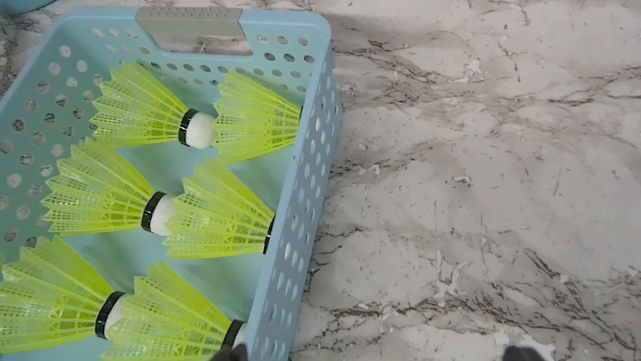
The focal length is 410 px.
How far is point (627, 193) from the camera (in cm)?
26.4
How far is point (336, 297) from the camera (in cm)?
26.0
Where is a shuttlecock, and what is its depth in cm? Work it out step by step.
Pixel: (143, 115)
Opposite edges: (153, 143), (154, 75)
Apparent size = √((154 − 153)² + (143 − 75)²) = 68 px
True size ≈ 4.7 cm
Depth = focal length × true size ÷ apparent size = 410 × 4.7 ÷ 68 = 28.3 cm
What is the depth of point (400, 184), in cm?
28.9
